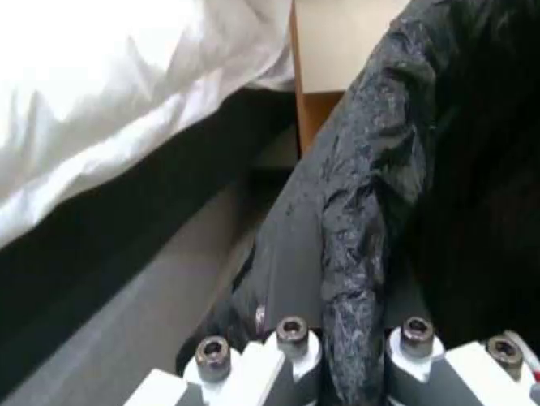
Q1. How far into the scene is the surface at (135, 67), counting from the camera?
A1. roughly 425 millimeters

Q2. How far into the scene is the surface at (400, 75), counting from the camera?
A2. roughly 133 millimeters

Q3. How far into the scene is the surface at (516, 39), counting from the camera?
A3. roughly 162 millimeters

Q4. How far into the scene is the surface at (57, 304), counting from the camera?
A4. roughly 420 millimeters

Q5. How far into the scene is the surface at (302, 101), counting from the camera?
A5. roughly 756 millimeters

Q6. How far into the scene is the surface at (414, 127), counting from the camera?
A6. roughly 130 millimeters

